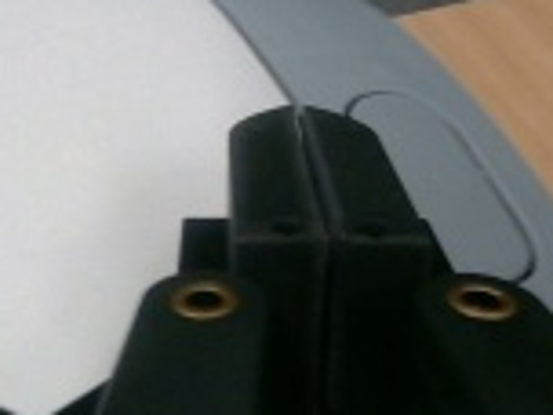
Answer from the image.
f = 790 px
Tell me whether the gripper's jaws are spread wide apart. No, they're closed together.
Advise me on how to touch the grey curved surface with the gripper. Press gently with the jaws closed.
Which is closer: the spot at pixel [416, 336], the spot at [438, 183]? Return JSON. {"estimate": "spot at pixel [416, 336]"}
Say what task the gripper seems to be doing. Possibly pressing the rounded grey panel.
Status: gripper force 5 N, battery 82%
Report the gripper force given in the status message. 5 N
